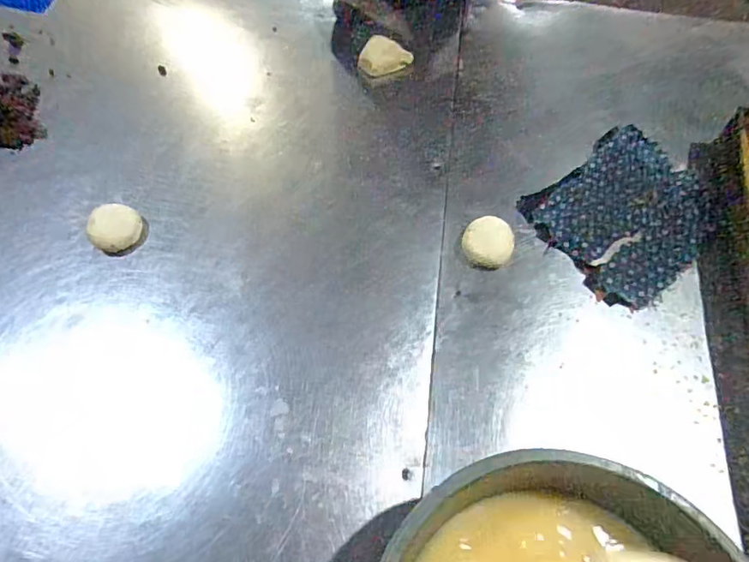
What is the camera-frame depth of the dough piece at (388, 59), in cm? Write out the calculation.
Opposite edges: (368, 39), (409, 65)
Real size across the view ≈ 7.6 cm
Size in the image = √((409 − 368)² + (65 − 39)²) = 49 px
Focal length ≈ 520 px
Distance from the camera = focal length × real size ÷ size in the image = 520 × 7.6 ÷ 49 = 80.7 cm
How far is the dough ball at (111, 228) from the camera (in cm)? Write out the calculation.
Opposite edges: (85, 227), (144, 227)
Real size across the view ≈ 7.5 cm
Size in the image = 144 − 85 = 59 px
Distance from the camera = focal length × real size ÷ size in the image = 520 × 7.5 ÷ 59 = 66.1 cm
